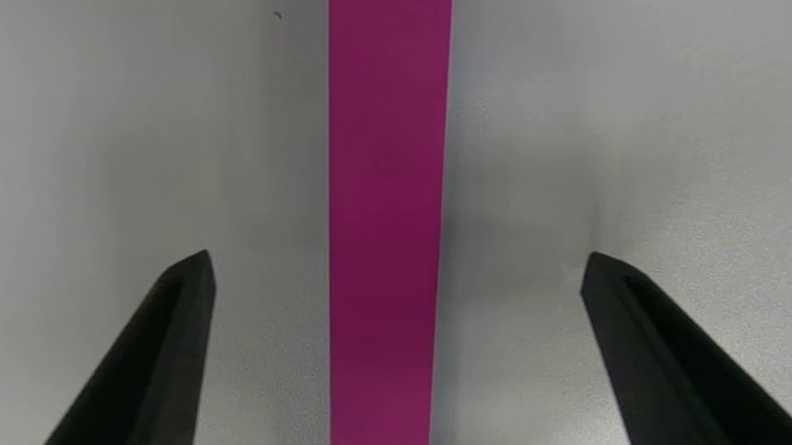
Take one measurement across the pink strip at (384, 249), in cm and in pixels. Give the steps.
Real size ≈ 1.8 cm
Endpoints: (331, 249), (438, 249)
Apparent size = 438 - 331 = 107 px
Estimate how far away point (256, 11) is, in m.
0.122
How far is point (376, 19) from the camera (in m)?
0.100
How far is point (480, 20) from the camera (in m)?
0.119
